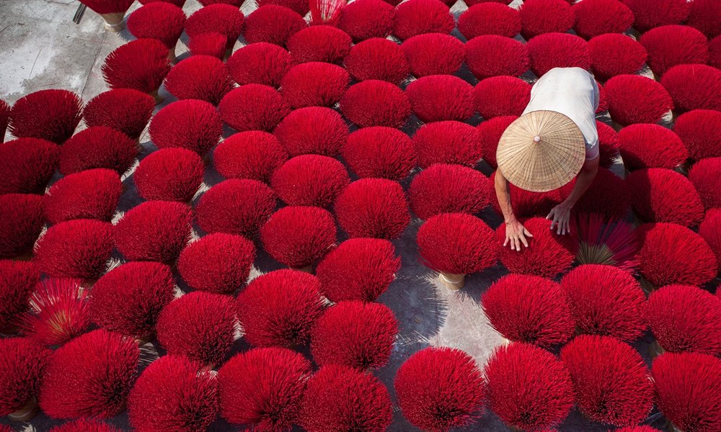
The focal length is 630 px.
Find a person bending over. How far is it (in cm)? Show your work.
Position in the image: (549, 147)
Edge pixels: (515, 249), (578, 68)
Apparent size = √((578 - 515)² + (249 - 68)²) = 192 px
Real size ≈ 88.3 cm
Depth = focal length × real size / apparent size = 630 × 88.3 / 192 = 289.7 cm
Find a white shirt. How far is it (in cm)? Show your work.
Position in the image: (569, 101)
Edge pixels: (546, 72), (598, 155)
Apparent size = √((598 - 546)² + (155 - 72)²) = 98 px
Real size ≈ 48.8 cm
Depth = focal length × real size / apparent size = 630 × 48.8 / 98 = 313.7 cm
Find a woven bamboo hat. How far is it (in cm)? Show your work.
Position in the image: (541, 151)
Edge pixels: (498, 165), (582, 137)
Apparent size = √((582 - 498)² + (165 - 137)²) = 89 px
Real size ≈ 39.7 cm
Depth = focal length × real size / apparent size = 630 × 39.7 / 89 = 281.0 cm
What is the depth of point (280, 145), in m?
3.654
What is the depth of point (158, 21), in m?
4.383
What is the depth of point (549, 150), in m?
2.802
